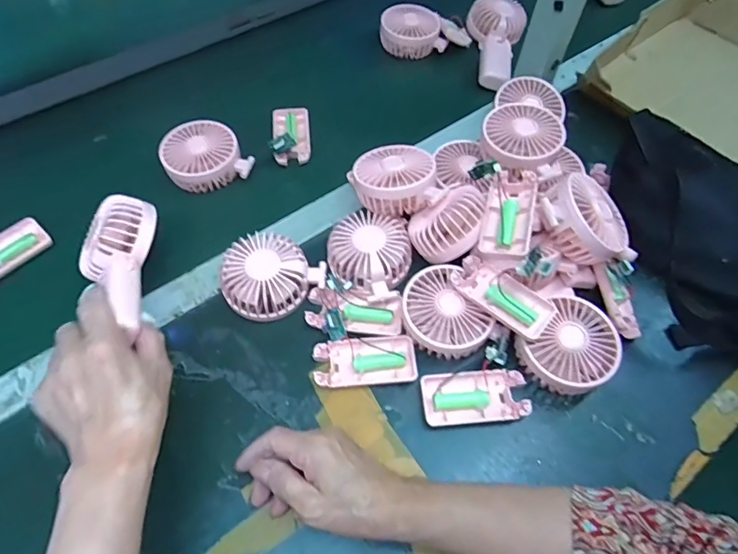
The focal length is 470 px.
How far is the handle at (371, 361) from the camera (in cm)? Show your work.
Edges: (311, 373), (416, 365)
Real size: about 9.8 cm
Size in the image = sqrt((416 - 311)^2 + (373 - 365)^2) = 105 px
Depth = focal length * real size / size in the image = 470 * 9.8 / 105 = 43.9 cm
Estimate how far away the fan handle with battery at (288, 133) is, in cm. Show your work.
Edges: (286, 108), (286, 167)
Real size: about 7.4 cm
Size in the image = 167 - 108 = 59 px
Depth = focal length * real size / size in the image = 470 * 7.4 / 59 = 58.9 cm
